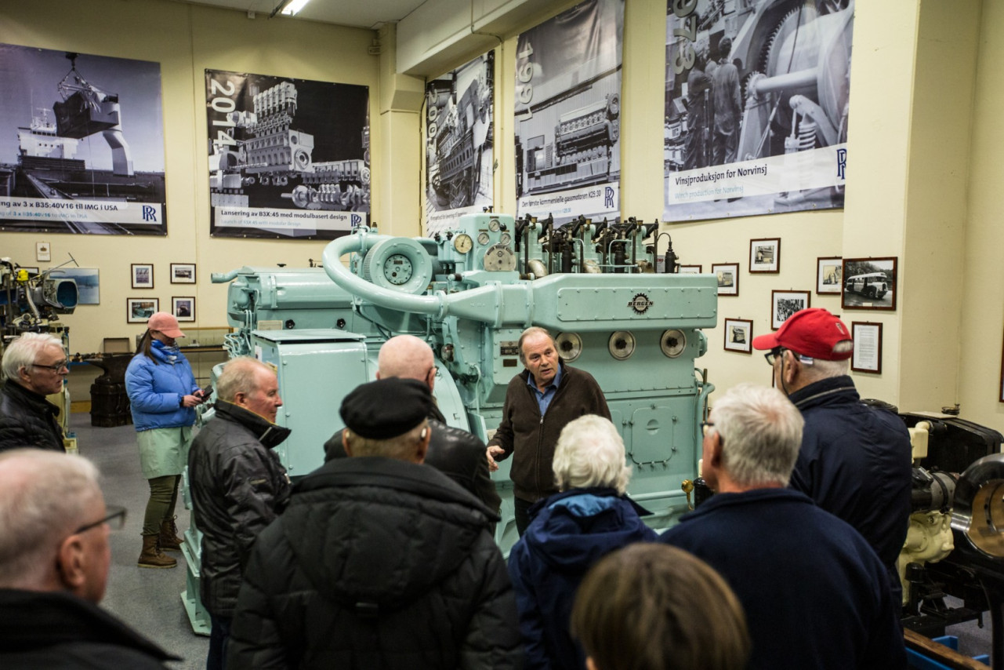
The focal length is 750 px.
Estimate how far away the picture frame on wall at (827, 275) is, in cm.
557.8
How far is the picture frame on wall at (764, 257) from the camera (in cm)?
617.6
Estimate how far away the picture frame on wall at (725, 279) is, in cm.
659.4
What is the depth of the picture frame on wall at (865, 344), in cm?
483.6
